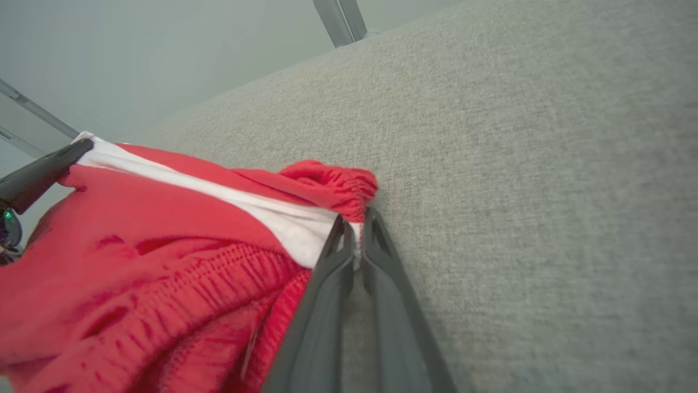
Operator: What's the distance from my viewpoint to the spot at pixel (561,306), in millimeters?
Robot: 69
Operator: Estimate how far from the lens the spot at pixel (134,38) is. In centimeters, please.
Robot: 58.5
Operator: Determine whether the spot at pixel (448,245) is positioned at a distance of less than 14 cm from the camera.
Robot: Yep
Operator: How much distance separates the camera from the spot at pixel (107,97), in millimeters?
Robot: 744
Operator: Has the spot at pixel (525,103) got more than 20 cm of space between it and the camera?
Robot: Nope
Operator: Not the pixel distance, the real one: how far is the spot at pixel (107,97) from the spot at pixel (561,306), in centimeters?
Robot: 105.2
